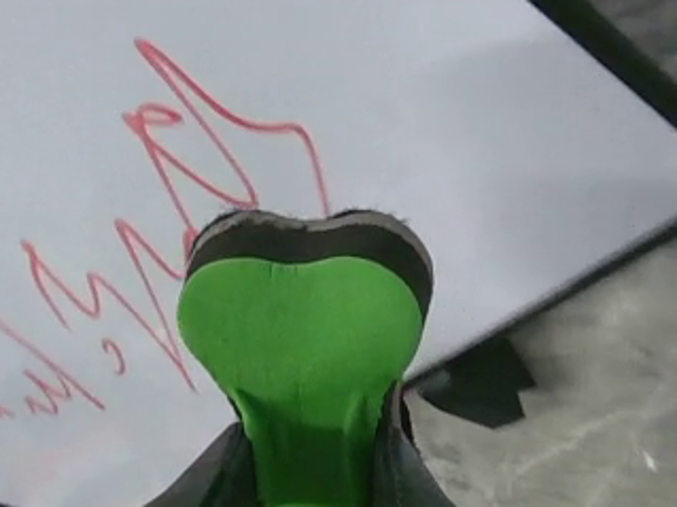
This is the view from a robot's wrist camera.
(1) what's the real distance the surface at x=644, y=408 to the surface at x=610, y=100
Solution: ~10.9 cm
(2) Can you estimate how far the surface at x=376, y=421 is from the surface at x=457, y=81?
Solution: ~7.2 cm
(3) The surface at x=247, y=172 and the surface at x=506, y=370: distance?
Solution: ~10.2 cm
